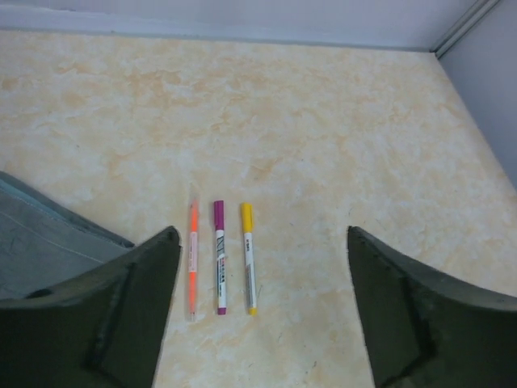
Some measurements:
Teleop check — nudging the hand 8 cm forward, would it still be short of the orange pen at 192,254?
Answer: Yes
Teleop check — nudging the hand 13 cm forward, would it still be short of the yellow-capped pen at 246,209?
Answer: Yes
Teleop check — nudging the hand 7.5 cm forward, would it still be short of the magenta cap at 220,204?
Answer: Yes
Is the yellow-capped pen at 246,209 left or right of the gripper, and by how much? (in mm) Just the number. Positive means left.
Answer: +24
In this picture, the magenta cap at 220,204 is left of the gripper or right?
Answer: left
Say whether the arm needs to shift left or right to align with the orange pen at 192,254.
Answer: left
